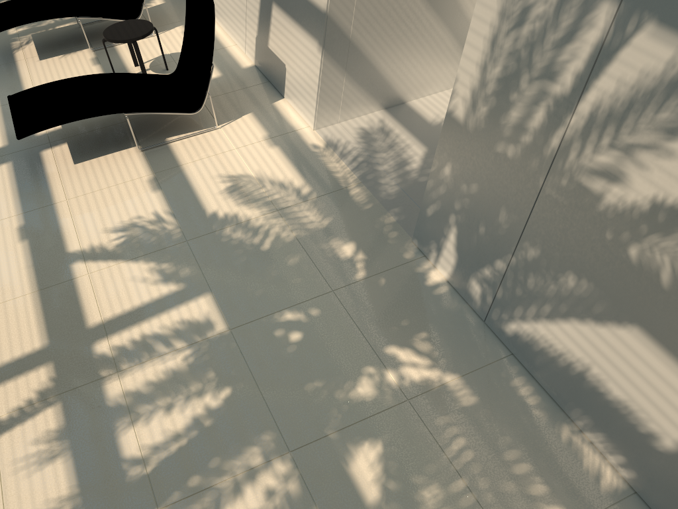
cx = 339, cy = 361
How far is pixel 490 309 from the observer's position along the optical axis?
13.1 ft

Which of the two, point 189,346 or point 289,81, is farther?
point 289,81

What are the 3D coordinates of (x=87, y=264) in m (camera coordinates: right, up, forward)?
(-2.05, 0.79, 4.71)

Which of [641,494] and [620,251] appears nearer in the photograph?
[620,251]

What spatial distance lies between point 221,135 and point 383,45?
5.90 feet

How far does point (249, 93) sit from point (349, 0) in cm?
170

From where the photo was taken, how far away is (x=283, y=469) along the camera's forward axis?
11.3 feet

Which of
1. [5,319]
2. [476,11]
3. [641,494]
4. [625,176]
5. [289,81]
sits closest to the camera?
[625,176]

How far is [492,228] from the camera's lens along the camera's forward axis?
3.77 m

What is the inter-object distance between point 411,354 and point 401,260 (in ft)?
3.13

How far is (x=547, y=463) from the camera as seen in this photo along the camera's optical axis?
11.0 feet

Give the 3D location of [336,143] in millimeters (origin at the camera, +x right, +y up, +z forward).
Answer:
(-29, 2132, 5637)

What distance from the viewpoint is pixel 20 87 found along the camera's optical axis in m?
6.80

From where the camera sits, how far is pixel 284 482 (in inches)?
133

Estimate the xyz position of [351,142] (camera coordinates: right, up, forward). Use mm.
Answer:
(126, 2144, 5635)

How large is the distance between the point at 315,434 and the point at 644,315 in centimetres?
194

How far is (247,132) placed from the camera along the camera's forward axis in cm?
586

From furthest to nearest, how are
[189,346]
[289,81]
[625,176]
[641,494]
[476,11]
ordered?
1. [289,81]
2. [189,346]
3. [476,11]
4. [641,494]
5. [625,176]

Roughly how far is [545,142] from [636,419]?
63.2 inches

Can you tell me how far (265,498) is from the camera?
3324 mm

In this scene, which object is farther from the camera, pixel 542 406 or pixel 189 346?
pixel 189 346

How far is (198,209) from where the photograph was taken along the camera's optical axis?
510cm

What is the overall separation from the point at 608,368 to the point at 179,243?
342 cm
